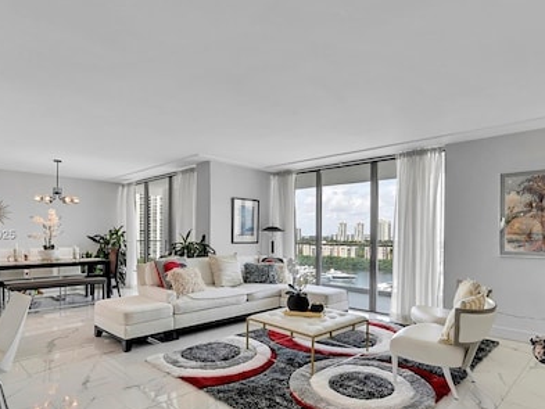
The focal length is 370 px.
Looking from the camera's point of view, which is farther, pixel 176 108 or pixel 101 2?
pixel 176 108

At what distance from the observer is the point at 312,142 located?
5.14m

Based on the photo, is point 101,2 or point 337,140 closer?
point 101,2

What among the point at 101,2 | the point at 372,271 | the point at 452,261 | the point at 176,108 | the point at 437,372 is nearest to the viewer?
the point at 101,2

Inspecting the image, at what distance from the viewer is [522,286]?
428 cm

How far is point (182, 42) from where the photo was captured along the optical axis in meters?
2.66

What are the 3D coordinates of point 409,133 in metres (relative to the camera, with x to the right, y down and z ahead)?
(1.72, -0.86, 4.68)

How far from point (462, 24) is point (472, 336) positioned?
2153 millimetres

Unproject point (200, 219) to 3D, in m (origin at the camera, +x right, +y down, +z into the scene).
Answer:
(-1.26, 0.30, 6.56)

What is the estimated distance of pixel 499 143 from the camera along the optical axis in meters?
4.61

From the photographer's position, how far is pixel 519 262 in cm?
433

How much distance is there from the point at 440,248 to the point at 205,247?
364 cm

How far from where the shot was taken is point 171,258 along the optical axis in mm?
5306

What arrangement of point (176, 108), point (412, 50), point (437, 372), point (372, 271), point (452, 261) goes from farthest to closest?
point (372, 271) → point (452, 261) → point (176, 108) → point (437, 372) → point (412, 50)

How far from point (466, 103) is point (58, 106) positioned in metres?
4.06

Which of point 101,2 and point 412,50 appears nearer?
point 101,2

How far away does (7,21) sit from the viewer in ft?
8.05

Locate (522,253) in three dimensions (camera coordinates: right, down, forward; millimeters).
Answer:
(2953, 587, 4281)

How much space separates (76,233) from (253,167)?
4.81m

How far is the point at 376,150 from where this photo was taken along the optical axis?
548cm

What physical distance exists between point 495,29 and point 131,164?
6.11 m

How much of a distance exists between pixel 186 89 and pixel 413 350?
2969 mm

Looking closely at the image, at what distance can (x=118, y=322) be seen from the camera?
13.2ft
